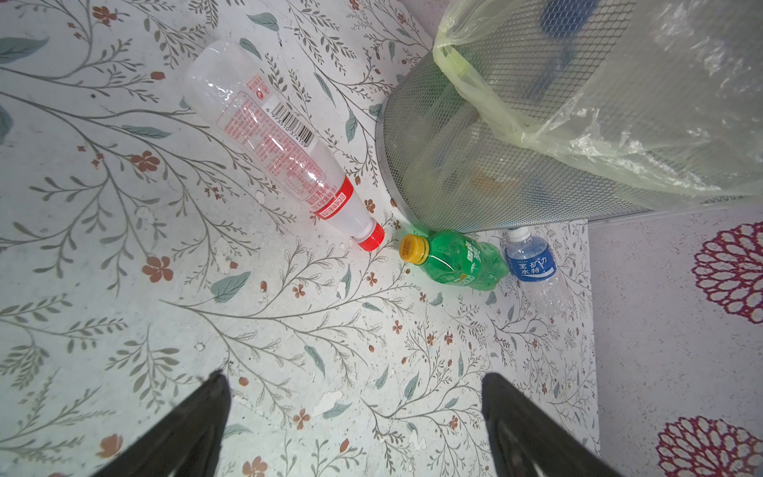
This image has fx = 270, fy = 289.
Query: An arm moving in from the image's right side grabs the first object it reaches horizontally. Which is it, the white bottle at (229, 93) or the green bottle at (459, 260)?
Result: The green bottle
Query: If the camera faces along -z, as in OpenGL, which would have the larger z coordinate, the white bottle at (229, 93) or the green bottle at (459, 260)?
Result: The white bottle
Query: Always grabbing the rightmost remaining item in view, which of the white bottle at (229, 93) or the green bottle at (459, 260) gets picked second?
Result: The white bottle
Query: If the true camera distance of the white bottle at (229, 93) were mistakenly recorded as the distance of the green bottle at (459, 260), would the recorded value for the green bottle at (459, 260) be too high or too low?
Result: Too low
